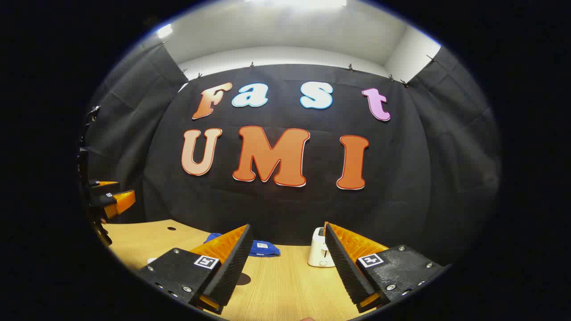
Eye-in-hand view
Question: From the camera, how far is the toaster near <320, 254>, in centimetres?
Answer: 37.6

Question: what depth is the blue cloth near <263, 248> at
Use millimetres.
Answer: 501

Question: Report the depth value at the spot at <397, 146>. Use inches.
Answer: 23.6

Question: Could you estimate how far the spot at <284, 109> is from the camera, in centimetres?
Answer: 69.6

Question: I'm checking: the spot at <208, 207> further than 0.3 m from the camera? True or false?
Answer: true

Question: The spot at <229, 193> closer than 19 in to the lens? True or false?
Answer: false

